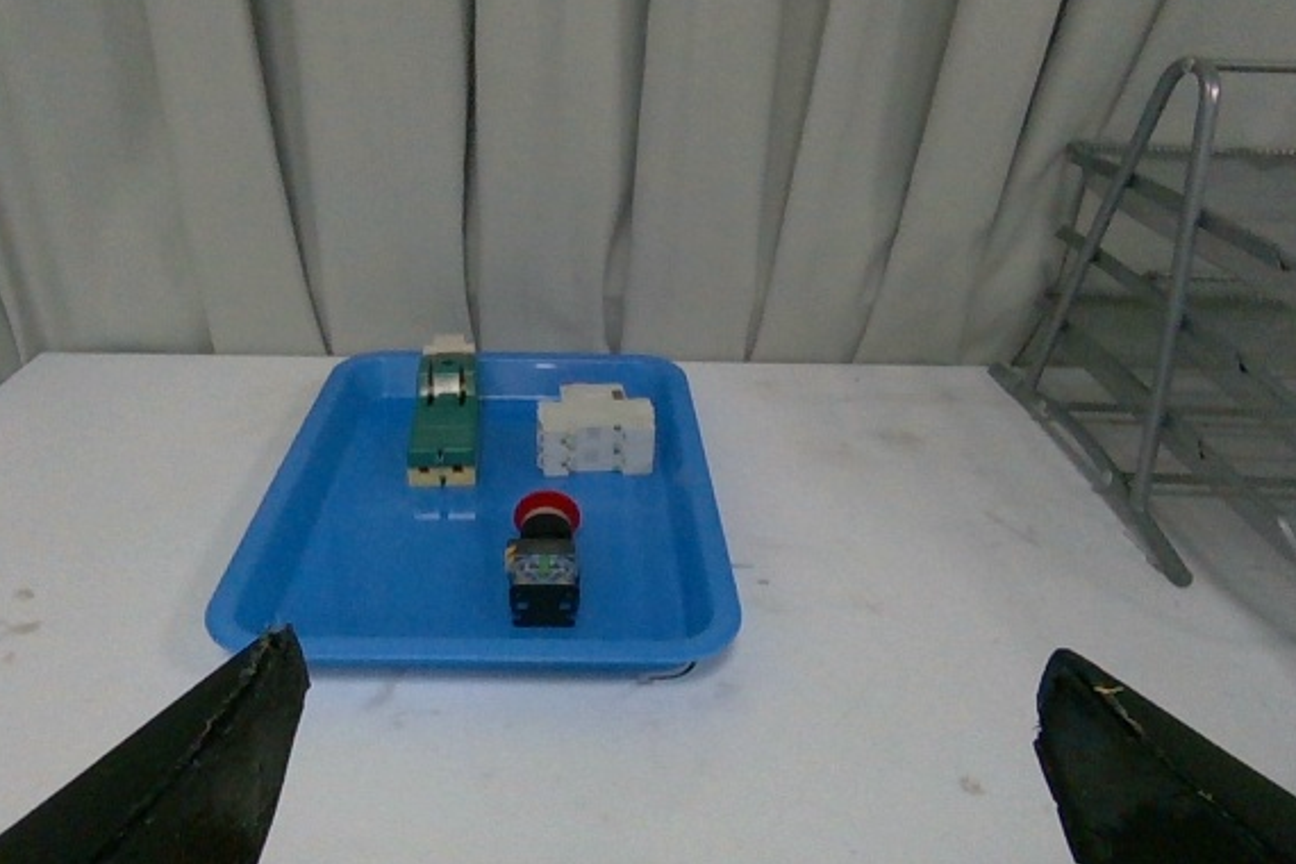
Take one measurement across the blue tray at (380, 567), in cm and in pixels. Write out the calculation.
Real size ~ 26.3 cm
Edges: (259, 507), (716, 513)
Apparent size = sqrt((716 - 259)**2 + (513 - 507)**2) = 457 px
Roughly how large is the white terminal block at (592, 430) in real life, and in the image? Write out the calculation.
Real size ~ 7.4 cm
Edges: (540, 430), (653, 430)
Apparent size = 653 - 540 = 113 px
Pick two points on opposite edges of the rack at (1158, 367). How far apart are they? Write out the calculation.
Real size ~ 28.0 cm
Edges: (1147, 103), (1147, 549)
Apparent size = 549 - 103 = 446 px
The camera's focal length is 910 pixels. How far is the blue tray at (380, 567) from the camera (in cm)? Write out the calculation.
Depth = focal length * real size / apparent size = 910 * 26.3 / 457 = 52.4 cm
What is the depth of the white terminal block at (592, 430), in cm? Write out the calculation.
Depth = focal length * real size / apparent size = 910 * 7.4 / 113 = 59.6 cm
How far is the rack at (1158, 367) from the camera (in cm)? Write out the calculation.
Depth = focal length * real size / apparent size = 910 * 28.0 / 446 = 57.1 cm
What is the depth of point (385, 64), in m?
0.63
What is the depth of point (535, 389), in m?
0.70
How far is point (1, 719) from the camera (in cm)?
43.2
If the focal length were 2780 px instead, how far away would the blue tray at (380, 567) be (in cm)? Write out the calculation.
Depth = focal length * real size / apparent size = 2780 * 26.3 / 457 = 160.0 cm
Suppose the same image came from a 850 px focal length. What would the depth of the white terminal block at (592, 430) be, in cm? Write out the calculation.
Depth = focal length * real size / apparent size = 850 * 7.4 / 113 = 55.7 cm
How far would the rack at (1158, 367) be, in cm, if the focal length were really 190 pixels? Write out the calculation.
Depth = focal length * real size / apparent size = 190 * 28.0 / 446 = 11.9 cm
